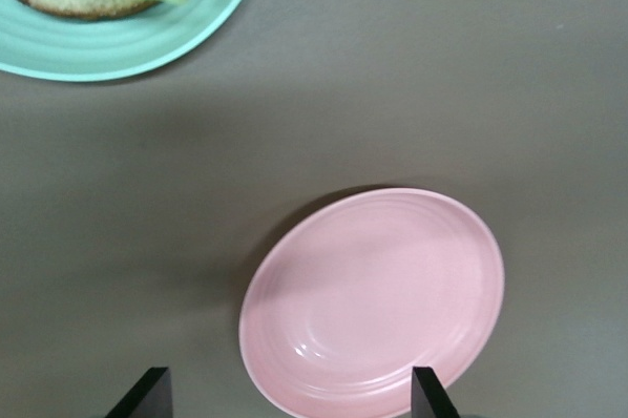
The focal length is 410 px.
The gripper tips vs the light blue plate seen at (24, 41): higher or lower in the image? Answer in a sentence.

The gripper tips are lower in the image.

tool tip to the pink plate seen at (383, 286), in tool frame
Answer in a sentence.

You'd move 59 mm to the right, 1 mm up and 144 mm forward.

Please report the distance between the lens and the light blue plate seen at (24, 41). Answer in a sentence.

I'd estimate 191 mm.

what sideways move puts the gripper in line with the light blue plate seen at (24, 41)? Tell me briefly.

Estimate: 129 mm to the left.

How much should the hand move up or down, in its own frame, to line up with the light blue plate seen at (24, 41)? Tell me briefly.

145 mm up in the wrist view.

